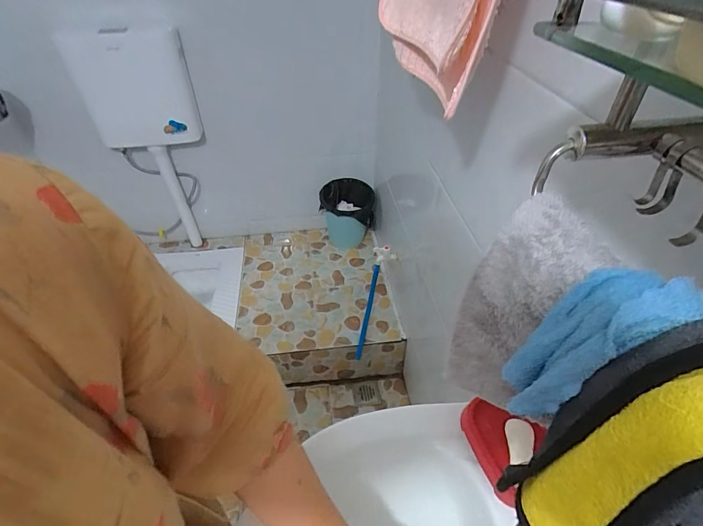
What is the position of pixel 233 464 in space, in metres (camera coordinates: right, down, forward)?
(-0.101, 0.172, 0.329)

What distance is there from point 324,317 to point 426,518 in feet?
3.381

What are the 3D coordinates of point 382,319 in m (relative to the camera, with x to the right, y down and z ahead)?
(0.119, 0.221, 1.502)

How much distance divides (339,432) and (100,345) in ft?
1.310

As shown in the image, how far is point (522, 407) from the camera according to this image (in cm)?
24.7

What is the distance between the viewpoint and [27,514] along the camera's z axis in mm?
174

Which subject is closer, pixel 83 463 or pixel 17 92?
pixel 83 463

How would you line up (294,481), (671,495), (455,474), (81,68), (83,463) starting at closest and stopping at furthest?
1. (671,495)
2. (83,463)
3. (294,481)
4. (455,474)
5. (81,68)

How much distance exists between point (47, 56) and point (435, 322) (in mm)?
1752

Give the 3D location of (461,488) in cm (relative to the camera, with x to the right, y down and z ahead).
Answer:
(14.8, 30.7, 53.0)

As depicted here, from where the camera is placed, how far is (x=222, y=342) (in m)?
0.336

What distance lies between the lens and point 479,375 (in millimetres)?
342

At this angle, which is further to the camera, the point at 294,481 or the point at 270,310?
the point at 270,310

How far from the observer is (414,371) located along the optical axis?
1489 millimetres

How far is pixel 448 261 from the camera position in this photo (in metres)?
1.562

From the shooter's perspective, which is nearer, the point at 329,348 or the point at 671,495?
the point at 671,495

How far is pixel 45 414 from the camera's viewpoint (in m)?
0.178

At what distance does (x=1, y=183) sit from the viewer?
17.5 centimetres

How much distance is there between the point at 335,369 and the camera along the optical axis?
4.920ft

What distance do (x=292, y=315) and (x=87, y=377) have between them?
1.357m

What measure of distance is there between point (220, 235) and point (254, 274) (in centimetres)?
35.7

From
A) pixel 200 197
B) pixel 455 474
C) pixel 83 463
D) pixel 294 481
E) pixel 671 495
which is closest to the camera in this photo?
pixel 671 495

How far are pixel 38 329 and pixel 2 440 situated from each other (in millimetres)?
47
